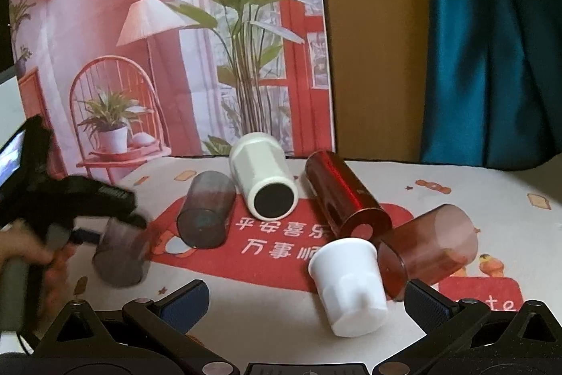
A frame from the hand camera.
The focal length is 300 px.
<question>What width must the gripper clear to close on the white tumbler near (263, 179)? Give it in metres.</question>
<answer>0.074 m</answer>
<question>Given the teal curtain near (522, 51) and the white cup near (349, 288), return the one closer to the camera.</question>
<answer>the white cup</answer>
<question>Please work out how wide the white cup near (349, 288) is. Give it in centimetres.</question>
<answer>5.3 cm</answer>
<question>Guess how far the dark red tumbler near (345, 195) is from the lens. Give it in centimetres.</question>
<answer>33.9 cm</answer>
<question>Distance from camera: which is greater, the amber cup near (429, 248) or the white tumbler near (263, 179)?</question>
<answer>the white tumbler</answer>
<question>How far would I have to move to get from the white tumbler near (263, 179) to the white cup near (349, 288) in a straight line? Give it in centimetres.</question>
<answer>19.0 cm</answer>
